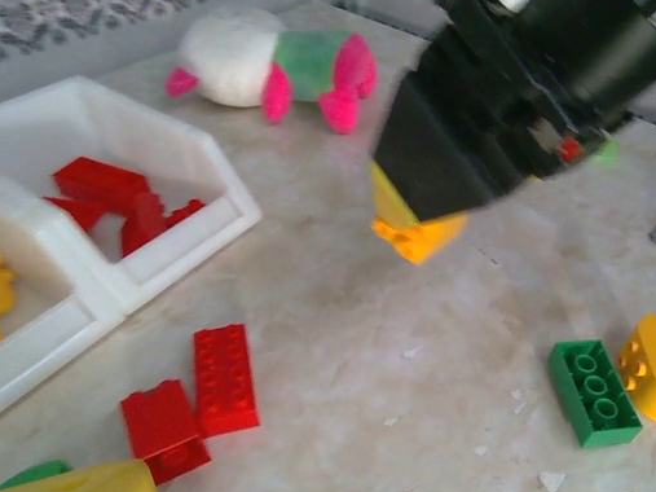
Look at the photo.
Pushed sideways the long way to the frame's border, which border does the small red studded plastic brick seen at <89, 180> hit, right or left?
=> right
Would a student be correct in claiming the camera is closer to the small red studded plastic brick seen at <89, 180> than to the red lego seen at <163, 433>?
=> no
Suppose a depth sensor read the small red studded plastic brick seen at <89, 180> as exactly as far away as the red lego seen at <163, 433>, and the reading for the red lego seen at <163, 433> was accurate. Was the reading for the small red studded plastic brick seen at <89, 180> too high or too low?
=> too low
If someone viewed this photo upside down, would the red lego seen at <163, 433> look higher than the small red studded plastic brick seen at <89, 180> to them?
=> yes
